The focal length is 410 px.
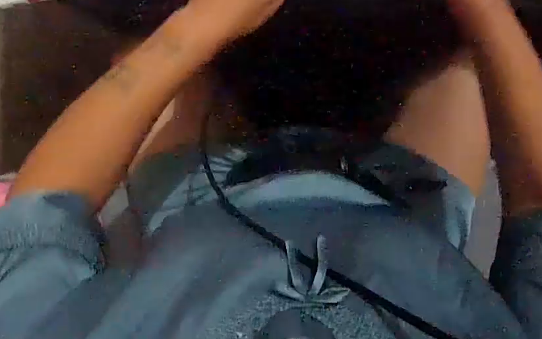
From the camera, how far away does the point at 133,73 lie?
1.067ft

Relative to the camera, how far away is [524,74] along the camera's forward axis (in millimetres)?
301

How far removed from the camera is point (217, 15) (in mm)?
352

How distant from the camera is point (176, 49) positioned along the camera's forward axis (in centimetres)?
33.8
